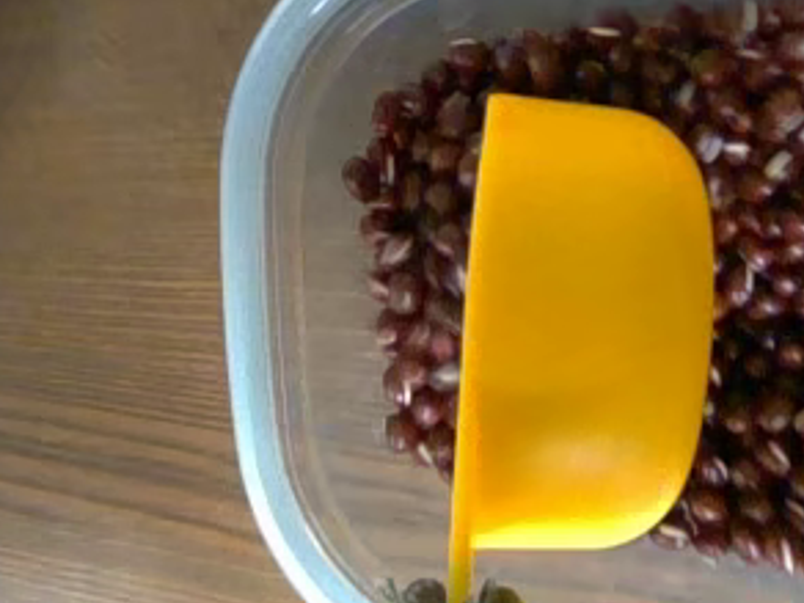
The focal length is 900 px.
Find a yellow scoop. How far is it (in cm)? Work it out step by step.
Pixel: (587, 307)
Edges: (570, 549), (605, 107)
Apparent size = √((605 - 570)² + (549 - 107)²) = 443 px
Actual size ≈ 5.7 cm
Distance = focal length × actual size / apparent size = 900 × 5.7 / 443 = 11.6 cm
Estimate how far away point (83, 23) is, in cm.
24.2
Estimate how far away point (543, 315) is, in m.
0.10
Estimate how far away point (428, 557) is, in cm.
21.7
